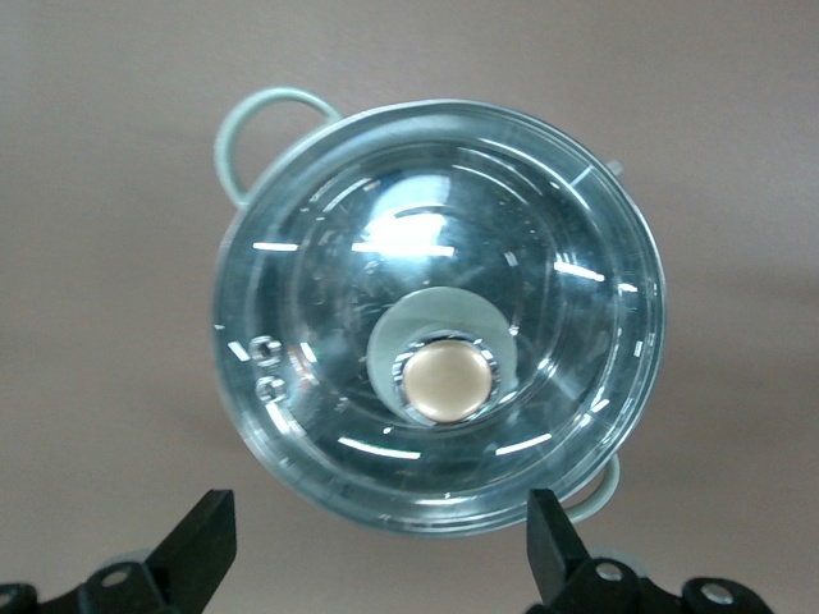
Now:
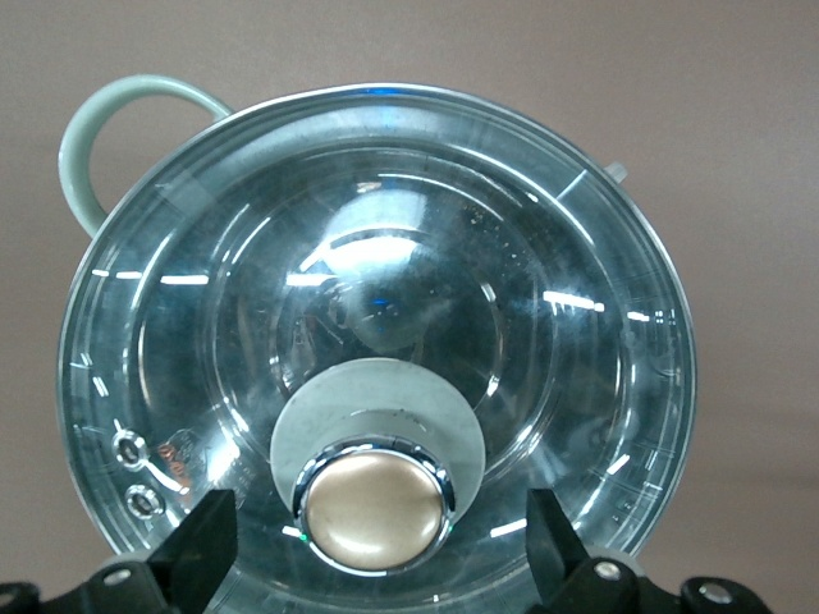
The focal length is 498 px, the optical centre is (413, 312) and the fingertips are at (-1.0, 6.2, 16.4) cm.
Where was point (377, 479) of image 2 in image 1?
[450, 360]
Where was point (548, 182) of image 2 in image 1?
[564, 172]
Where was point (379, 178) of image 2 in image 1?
[430, 167]
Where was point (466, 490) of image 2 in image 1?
[501, 382]
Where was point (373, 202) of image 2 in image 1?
[425, 185]
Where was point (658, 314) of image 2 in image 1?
[643, 286]
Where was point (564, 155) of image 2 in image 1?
[577, 153]
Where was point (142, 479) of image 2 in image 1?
[272, 371]
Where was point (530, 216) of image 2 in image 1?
[546, 200]
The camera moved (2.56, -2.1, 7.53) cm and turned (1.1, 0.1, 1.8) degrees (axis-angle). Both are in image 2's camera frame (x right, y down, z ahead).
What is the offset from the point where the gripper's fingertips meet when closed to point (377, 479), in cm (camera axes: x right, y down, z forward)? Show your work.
Match in image 1: (450, 360)
Lens distortion: small
Corrected for the turn = (450, 360) rotated by (-1.1, -0.1, -1.8) degrees = (451, 368)
Shift in y = 368 - 479 = -111 px
Pixels from centre = 368 - 312 = 56 px
Depth = (focal length · move down - pixels from centre · move ahead) / shift = (498 · (-2.1) - 56 · 7.53) / (-111) = (-1045.8 - 421.68) / (-111) = -1467.48 / (-111) = 13.2 cm
Right of the camera = (x - centre x) · depth / focal length = (377 - 413) · 13.2 / 498 = -1.0 cm
Down from the camera = (y - centre y) · depth / focal length = (479 - 312) · 13.2 / 498 = 4.4 cm
Offset = (right, down, depth) - fingertips = (-1.0, 4.4, 13.2) - (-1.0, 6.2, 16.4) = (0.0, -1.8, -3.2) cm
If I closed now, would that point be between the fingertips? no
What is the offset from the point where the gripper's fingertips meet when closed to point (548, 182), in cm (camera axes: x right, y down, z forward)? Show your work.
Match in image 1: (564, 172)
Lens distortion: small
Corrected for the turn = (564, 172) rotated by (-1.1, -0.1, -1.8) degrees = (558, 178)
Shift in x = 558 - 548 = 10 px
Pixels from centre = 558 - 413 = 145 px
Depth = (focal length · move right - pixels from centre · move ahead) / shift = (498 · 2.56 - 145 · 7.53) / 10 = (1274.88 - 1091.85) / 10 = 183.03 / 10 = 18.3 cm
Right of the camera = (x - centre x) · depth / focal length = (548 - 413) · 18.3 / 498 = 5.0 cm
Down from the camera = (y - centre y) · depth / focal length = (182 - 312) · 18.3 / 498 = -4.8 cm
Offset = (right, down, depth) - fingertips = (5.0, -4.8, 18.3) - (-1.0, 6.2, 16.4) = (6.0, -11.0, 1.9) cm
If I closed now, would that point be between the fingertips? no
